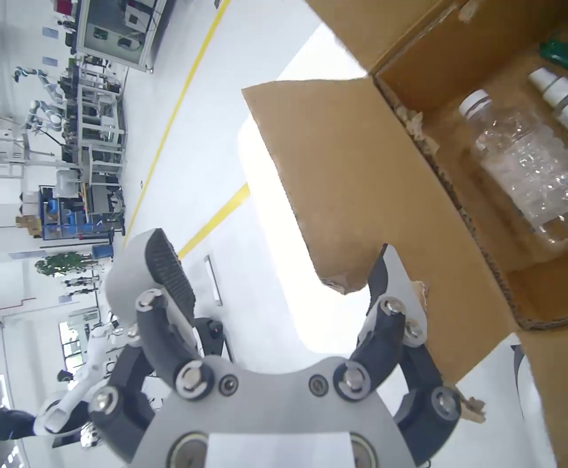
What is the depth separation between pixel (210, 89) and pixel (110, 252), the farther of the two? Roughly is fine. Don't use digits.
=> eleven feet
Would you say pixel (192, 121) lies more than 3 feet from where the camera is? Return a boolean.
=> true
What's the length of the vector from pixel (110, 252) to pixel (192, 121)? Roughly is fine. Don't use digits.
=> fifteen feet
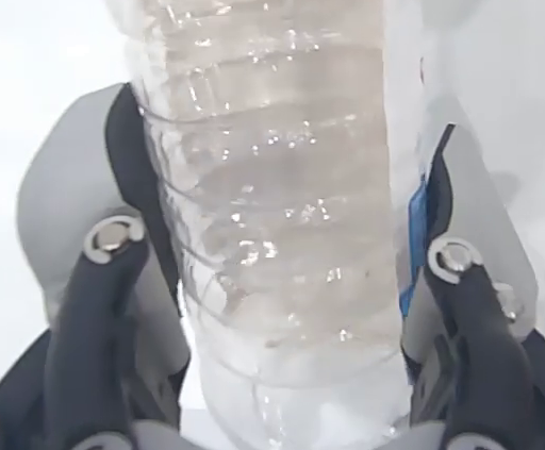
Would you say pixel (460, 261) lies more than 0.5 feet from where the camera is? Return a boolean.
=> false
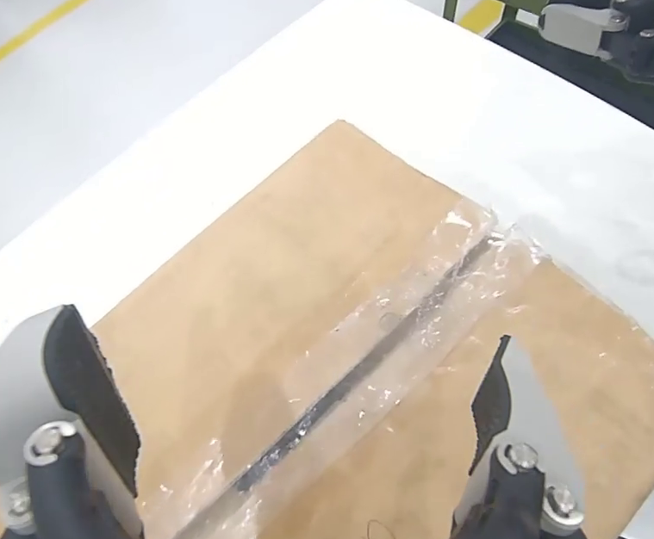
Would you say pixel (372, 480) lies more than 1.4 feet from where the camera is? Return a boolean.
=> false
